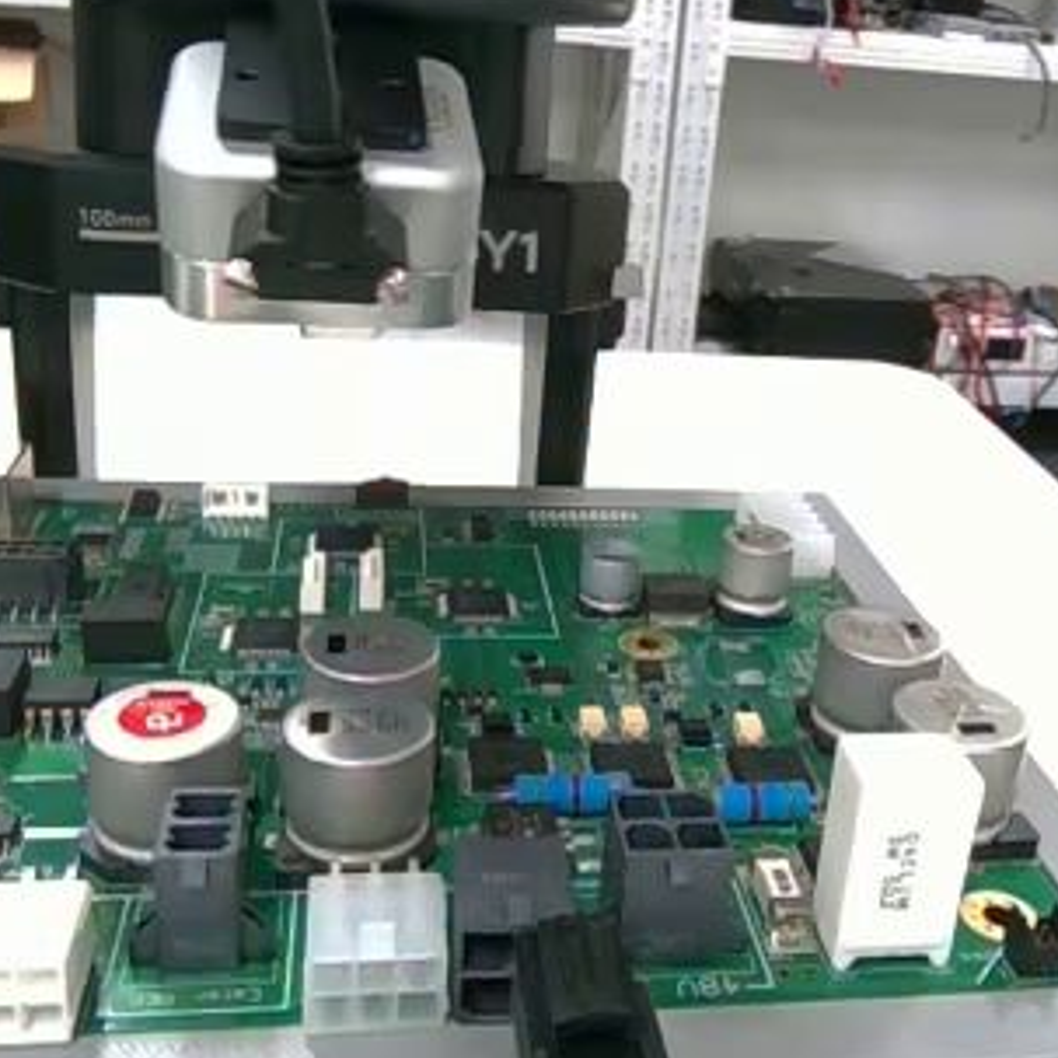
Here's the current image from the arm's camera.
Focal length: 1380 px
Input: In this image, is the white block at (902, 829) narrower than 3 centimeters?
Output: yes
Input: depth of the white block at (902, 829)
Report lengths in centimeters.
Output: about 14.9 centimeters
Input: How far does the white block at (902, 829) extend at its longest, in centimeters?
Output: about 2.5 centimeters
